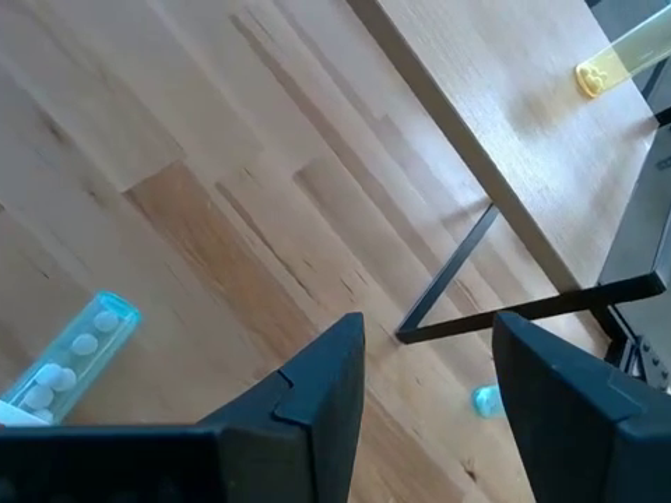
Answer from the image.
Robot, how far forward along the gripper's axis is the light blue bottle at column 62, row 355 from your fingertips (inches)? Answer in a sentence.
Projected onto the approach axis, the distance from the fingertips to the light blue bottle at column 62, row 355 comes to 2.9 in.
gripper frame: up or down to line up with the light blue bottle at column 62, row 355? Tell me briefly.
Shift down.
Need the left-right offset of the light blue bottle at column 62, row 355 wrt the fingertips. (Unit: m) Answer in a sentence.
With respect to the gripper tips, the lateral displacement of the light blue bottle at column 62, row 355 is 0.157 m left.
